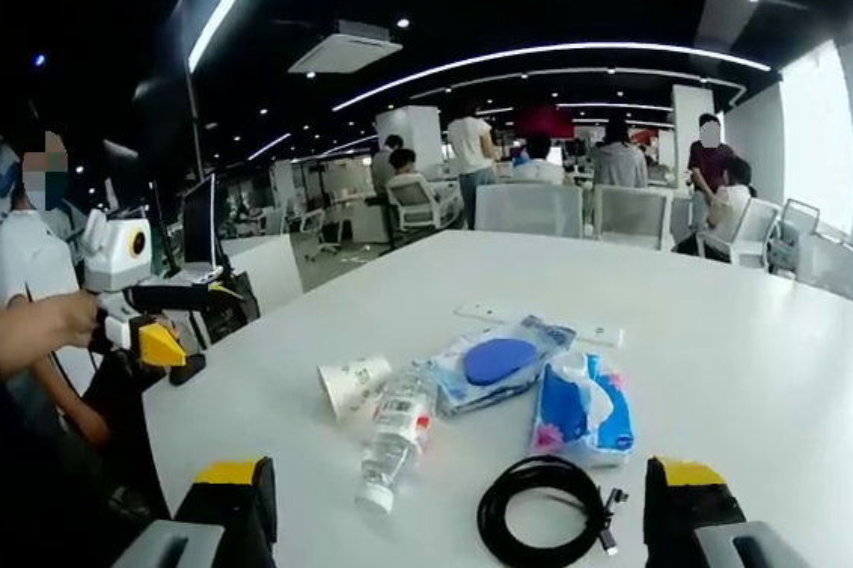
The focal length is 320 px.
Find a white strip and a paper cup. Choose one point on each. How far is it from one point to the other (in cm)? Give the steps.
White strip: pixel (397, 82), depth: about 380.0 cm
Paper cup: pixel (353, 383), depth: about 37.1 cm
Offset in the image plane: about 377.9 cm
Depth offset = 380.0 - 37.1 = 342.9 cm
Distance = sqrt(offset in the image plane^2 + depth offset^2) = sqrt(377.9^2 + 342.9^2) = 510.3 cm
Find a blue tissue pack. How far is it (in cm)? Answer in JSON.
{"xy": [490, 366], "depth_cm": 42.4}
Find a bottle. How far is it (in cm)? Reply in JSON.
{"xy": [406, 409], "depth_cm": 31.5}
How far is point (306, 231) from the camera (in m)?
4.545
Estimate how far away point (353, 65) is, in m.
2.744
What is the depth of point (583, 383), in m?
0.305
